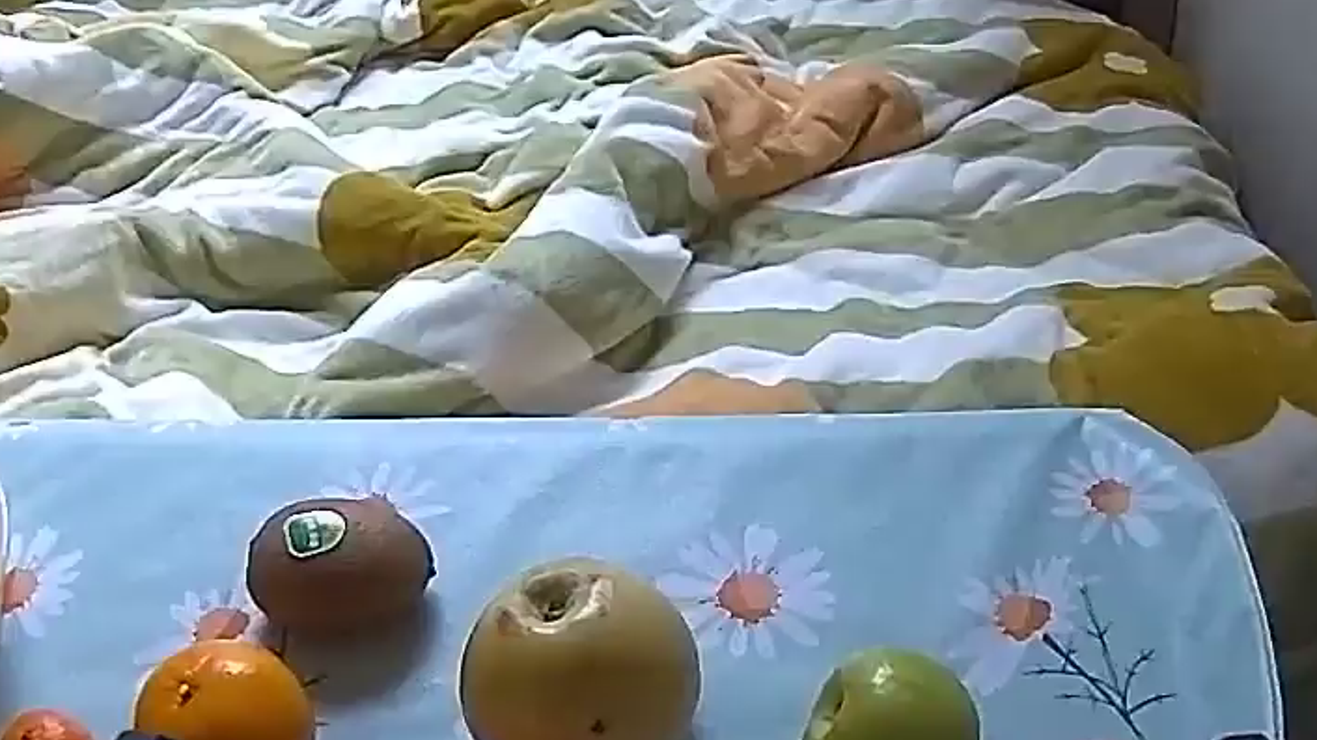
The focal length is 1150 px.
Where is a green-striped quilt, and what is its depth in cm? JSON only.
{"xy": [773, 155], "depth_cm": 93.9}
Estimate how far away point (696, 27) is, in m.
1.09
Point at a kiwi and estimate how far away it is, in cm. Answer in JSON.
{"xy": [336, 567], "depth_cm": 37.3}
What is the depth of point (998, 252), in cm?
86.9
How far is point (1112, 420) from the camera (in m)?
0.47
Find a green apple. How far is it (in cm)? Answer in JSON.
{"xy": [896, 735], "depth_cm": 31.5}
